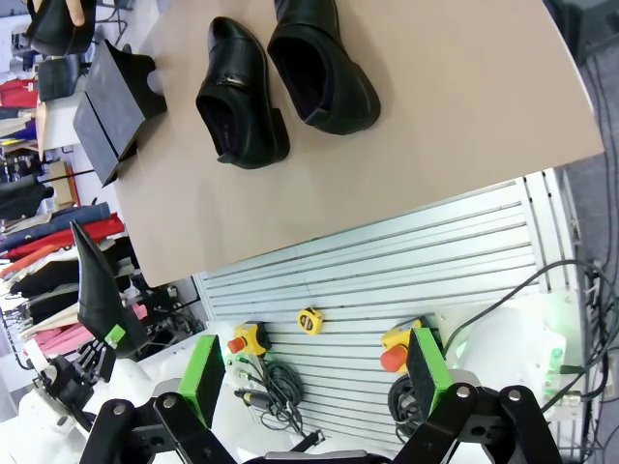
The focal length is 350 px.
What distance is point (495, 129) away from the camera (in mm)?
311

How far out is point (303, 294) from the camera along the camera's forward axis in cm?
78.6

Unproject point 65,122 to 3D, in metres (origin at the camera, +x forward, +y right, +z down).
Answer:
(2.967, -2.594, -1.240)

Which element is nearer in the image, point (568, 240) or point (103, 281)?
point (568, 240)

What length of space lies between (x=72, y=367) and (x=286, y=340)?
1.765 feet

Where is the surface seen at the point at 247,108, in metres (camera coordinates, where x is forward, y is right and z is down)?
(0.445, -0.082, -0.174)

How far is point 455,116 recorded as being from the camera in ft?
1.102

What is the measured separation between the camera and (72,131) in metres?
3.187

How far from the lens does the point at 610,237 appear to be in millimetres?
854

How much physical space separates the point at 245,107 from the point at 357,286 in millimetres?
396

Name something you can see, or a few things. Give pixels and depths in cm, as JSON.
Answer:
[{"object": "yellow tape measure", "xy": [309, 319], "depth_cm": 76.5}, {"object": "red button", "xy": [250, 339], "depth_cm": 89.3}, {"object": "stand", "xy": [116, 106], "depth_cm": 71.0}]

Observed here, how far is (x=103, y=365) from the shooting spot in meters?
0.495

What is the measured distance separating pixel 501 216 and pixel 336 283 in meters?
0.362

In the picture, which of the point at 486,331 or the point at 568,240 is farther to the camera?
the point at 486,331

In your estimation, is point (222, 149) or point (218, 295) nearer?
point (222, 149)

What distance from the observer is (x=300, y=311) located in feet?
2.658

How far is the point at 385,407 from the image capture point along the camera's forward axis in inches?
28.02

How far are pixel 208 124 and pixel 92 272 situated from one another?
0.316 m
